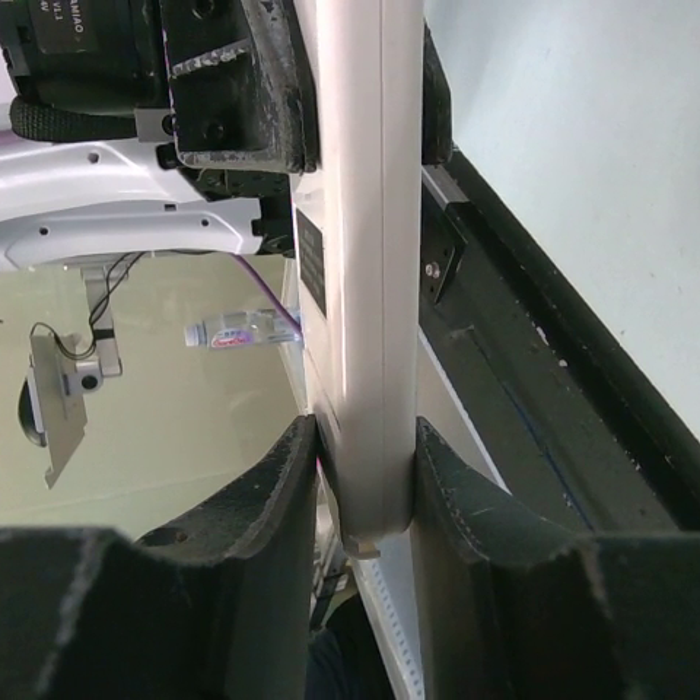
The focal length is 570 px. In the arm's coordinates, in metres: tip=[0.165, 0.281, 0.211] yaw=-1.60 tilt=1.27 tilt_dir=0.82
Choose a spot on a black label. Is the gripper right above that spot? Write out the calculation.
Black label: pixel (63, 25)
Spot straight below the gripper: right of the picture
Error right in the picture ≈ -0.111 m
Error up in the picture ≈ 0.122 m
Picture right, in the arm's axes = (cos(yaw), sin(yaw)) = (cos(-1.60), sin(-1.60)) = (-0.029, -1.000)
Picture up, in the arm's axes = (-sin(yaw), cos(yaw)) = (1.000, -0.029)
Move = error right * picture right + error up * picture up = -0.111 * (-0.029, -1.000) + 0.122 * (1.000, -0.029) = (0.125, 0.107) m
New position = tip + move = (0.165, 0.281) + (0.125, 0.107) = (0.290, 0.388) m
Distance to move = sqrt(0.125^2 + 0.107^2) = 0.165 m
Lined up (within 0.02 m)? 0.165 >= 0.02, so no
